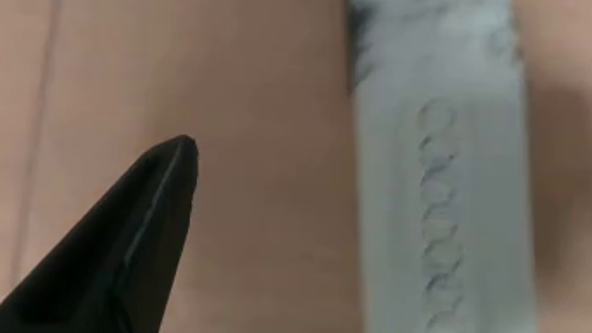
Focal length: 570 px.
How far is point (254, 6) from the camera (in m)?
0.184
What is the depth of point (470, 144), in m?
0.165
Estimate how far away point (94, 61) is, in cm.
18.0
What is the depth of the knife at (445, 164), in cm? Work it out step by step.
Physical span ≈ 5.2 cm
Opposite edges: (357, 170), (528, 160)
Span in the image = sqrt((528 - 357)^2 + (170 - 160)^2) = 171 px
Distance = focal length * physical span / span in the image = 570 * 5.2 / 171 = 17.3 cm
